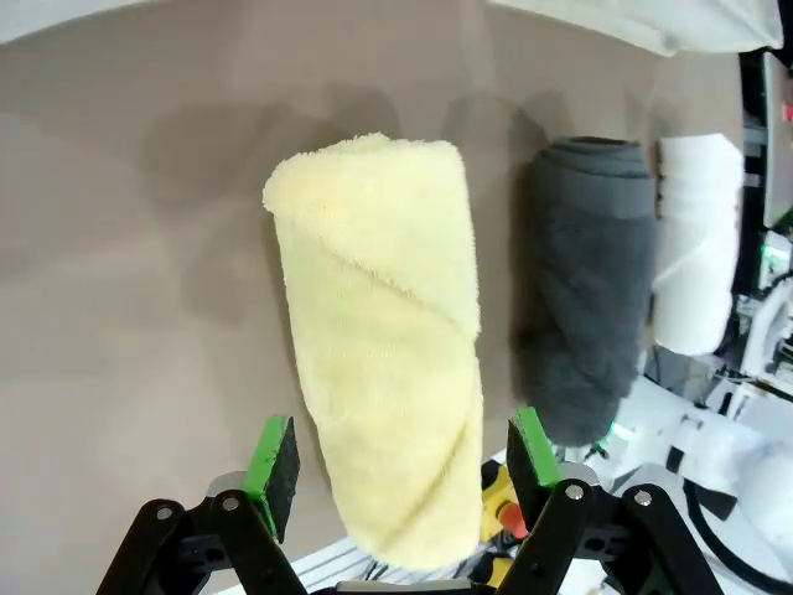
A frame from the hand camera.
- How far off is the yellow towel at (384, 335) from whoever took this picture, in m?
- 0.163 m
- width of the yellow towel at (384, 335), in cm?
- 7.8 cm
